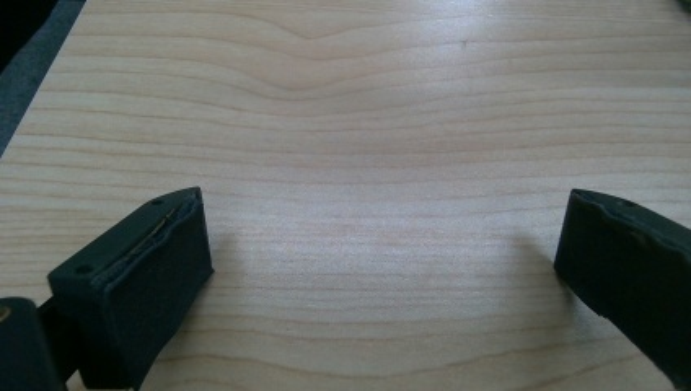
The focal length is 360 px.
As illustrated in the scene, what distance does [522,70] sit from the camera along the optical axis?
0.130 metres

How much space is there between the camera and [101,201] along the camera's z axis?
11.0cm

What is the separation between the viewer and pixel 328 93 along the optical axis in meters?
0.126

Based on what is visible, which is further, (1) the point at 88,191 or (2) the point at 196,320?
(1) the point at 88,191

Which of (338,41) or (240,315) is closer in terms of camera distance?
(240,315)

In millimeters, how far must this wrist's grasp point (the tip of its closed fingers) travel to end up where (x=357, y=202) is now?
7

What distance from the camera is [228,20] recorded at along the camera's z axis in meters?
0.144

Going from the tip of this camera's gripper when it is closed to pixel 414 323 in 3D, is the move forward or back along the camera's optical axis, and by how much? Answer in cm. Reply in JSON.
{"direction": "back", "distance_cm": 1.9}

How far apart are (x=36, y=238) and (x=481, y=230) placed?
0.132m

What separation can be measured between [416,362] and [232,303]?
0.051 m

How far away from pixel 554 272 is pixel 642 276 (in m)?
0.033

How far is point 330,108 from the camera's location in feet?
0.406

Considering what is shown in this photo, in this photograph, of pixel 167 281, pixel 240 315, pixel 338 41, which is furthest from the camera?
pixel 338 41

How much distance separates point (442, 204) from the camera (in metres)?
0.107

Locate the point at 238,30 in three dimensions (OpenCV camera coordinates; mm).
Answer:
(-43, -67, 141)

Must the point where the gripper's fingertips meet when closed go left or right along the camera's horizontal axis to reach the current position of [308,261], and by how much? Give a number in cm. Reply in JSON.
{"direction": "left", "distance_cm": 2.0}

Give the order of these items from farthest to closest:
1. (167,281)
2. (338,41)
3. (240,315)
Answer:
(338,41)
(240,315)
(167,281)

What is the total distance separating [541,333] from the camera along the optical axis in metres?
0.094

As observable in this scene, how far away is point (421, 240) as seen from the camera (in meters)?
0.103

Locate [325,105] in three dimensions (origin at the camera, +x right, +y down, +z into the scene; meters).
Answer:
(-0.007, -0.032, 0.124)

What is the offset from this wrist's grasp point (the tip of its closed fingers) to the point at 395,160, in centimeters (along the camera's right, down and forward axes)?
(0.6, -1.3, 0.3)

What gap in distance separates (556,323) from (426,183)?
0.052 m

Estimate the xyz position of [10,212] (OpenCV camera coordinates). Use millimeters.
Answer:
(-103, 5, 108)

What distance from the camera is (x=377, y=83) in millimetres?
128

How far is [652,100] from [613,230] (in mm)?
86
